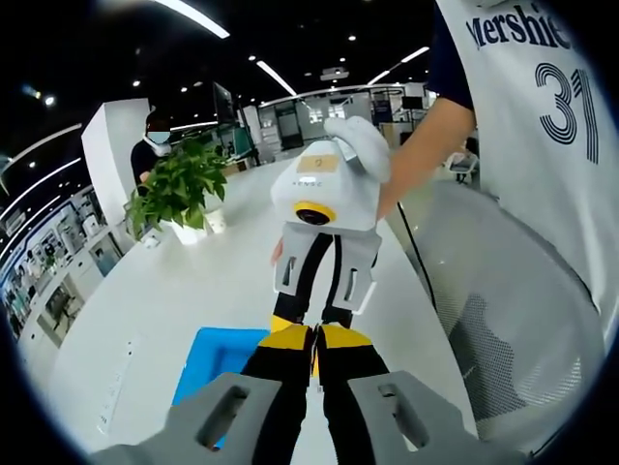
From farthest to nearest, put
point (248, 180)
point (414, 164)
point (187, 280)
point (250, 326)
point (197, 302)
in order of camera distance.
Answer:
point (248, 180) > point (187, 280) > point (197, 302) > point (250, 326) > point (414, 164)

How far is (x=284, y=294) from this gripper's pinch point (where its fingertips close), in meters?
0.061

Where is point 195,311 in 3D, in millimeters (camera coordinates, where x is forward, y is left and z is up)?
(347, 239, -159)

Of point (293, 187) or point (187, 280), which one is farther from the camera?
point (187, 280)

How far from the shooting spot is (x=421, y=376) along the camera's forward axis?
0.580ft

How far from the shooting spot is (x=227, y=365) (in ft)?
0.780

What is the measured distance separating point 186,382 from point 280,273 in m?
0.210

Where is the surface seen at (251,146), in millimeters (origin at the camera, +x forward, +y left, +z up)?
(1642, 537, 772)

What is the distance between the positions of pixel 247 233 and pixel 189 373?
44.9 centimetres

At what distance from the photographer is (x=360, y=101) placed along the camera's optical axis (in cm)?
465.0

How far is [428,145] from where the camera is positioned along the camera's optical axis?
184mm

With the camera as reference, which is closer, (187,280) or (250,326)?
(250,326)

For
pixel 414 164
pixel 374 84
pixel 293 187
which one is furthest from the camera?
pixel 374 84

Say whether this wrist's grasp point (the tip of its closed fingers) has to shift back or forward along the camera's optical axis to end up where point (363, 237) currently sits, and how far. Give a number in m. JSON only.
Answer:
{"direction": "forward", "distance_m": 0.046}

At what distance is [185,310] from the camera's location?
352 mm

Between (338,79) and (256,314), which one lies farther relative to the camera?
(338,79)

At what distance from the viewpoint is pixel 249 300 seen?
35.7cm

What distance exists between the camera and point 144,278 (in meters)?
0.488

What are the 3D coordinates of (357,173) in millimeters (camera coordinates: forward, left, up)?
(123, -29, 38)

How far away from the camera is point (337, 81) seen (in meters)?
4.403

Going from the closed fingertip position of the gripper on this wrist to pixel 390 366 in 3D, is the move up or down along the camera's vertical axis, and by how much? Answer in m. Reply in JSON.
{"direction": "down", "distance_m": 0.108}

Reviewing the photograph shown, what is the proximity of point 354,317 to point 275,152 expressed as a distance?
18.786ft

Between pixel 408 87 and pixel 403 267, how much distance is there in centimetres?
619.1

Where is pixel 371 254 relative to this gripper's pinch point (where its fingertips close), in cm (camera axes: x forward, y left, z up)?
(4.3, -4.4, 4.2)

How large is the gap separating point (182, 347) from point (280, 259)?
287 mm

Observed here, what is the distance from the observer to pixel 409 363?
0.648 feet

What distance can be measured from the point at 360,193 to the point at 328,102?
5808mm
